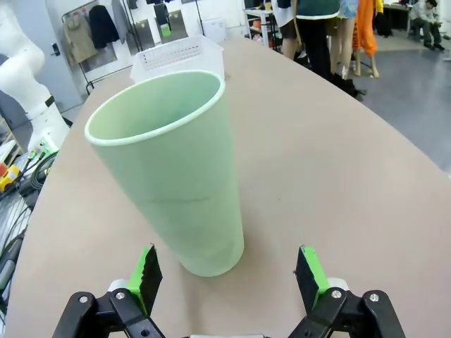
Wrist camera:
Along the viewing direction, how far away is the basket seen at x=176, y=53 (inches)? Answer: Close to 28.4 inches.
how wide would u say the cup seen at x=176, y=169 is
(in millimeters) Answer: About 70 millimeters.
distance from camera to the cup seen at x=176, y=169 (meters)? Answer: It's 0.125 meters away.
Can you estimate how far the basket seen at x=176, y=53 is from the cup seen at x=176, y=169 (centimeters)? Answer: My estimate is 72.2 centimeters.
